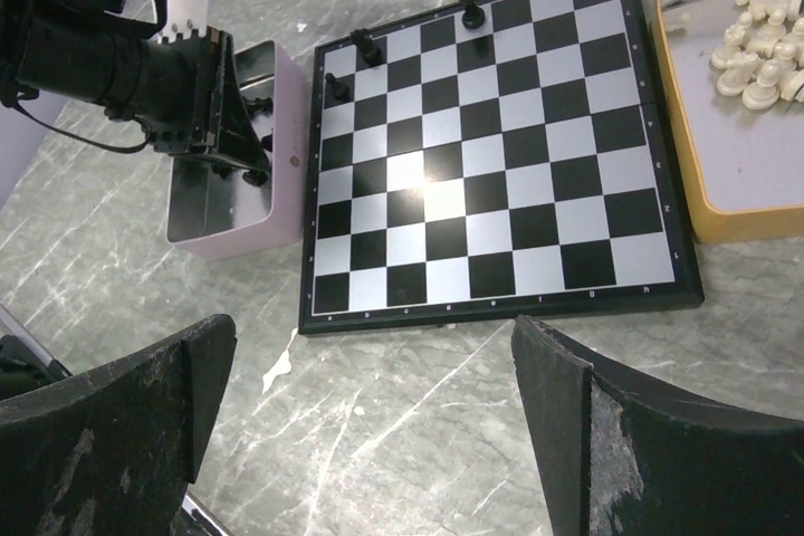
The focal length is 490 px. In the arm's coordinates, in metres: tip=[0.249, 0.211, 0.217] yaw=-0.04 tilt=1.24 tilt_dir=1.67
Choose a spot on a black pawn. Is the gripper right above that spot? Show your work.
Black pawn: at (370, 50)
Where the gripper would land: (496, 388)
Gap right in the picture ≈ -0.088 m
Gap up in the picture ≈ 0.296 m
Picture right, in the arm's axes = (cos(yaw), sin(yaw)) = (cos(-0.04), sin(-0.04)) = (0.999, -0.040)
Picture up, in the arm's axes = (-sin(yaw), cos(yaw)) = (0.040, 0.999)
Move = gap right × picture right + gap up × picture up = -0.088 × (0.999, -0.040) + 0.296 × (0.040, 0.999) = (-0.076, 0.299) m
New position = tip + move = (0.249, 0.211) + (-0.076, 0.299) = (0.173, 0.510) m
Length of the move = √((-0.076)² + 0.299²) = 0.309 m
Lined up (within 0.02 m)? 0.309 ≥ 0.02, so no
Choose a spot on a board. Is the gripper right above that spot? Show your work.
Board: at (495, 207)
Where the gripper would land: (496, 388)
Gap right in the picture ≈ 0.011 m
Gap up in the picture ≈ 0.127 m
Picture right, in the arm's axes = (cos(yaw), sin(yaw)) = (cos(-0.04), sin(-0.04)) = (0.999, -0.040)
Picture up, in the arm's axes = (-sin(yaw), cos(yaw)) = (0.040, 0.999)
Move = gap right × picture right + gap up × picture up = 0.011 × (0.999, -0.040) + 0.127 × (0.040, 0.999) = (0.016, 0.126) m
New position = tip + move = (0.249, 0.211) + (0.016, 0.126) = (0.265, 0.337) m
Length of the move = √(0.016² + 0.126²) = 0.127 m
Lined up (within 0.02 m)? 0.127 ≥ 0.02, so no
